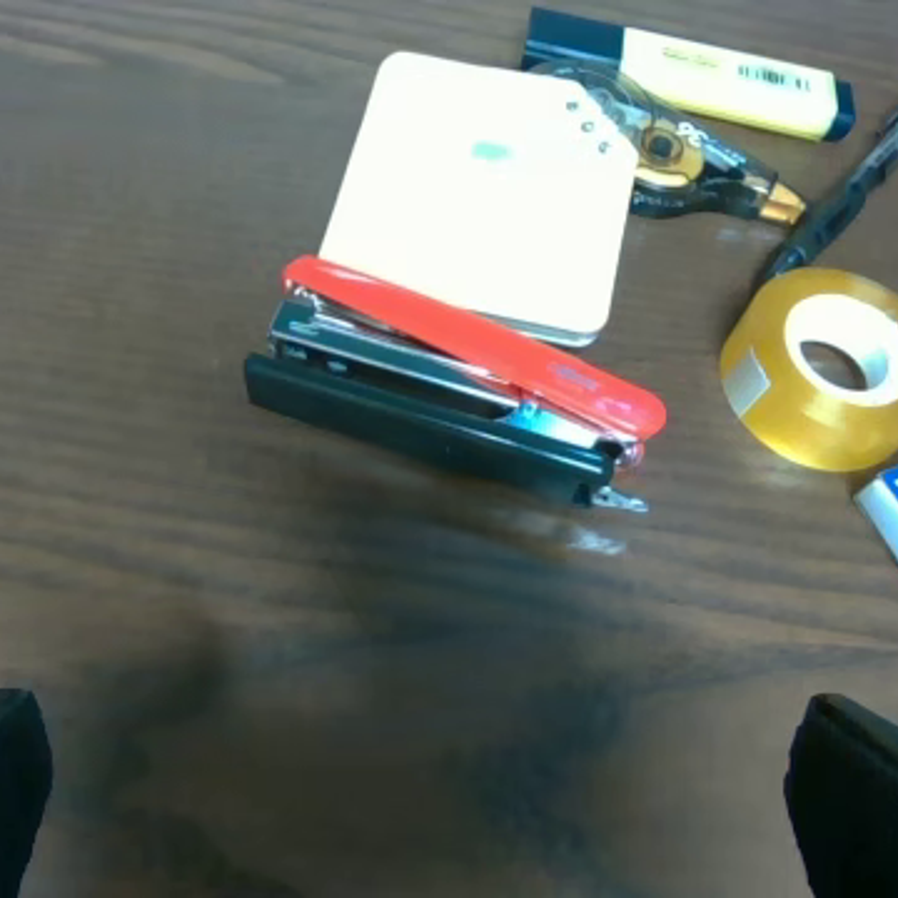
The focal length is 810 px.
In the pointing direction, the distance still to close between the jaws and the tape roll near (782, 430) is 0.122 m.
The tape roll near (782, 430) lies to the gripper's right.
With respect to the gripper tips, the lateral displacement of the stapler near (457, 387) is 0.011 m right.
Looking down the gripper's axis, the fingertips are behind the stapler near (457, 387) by 0.112 m.
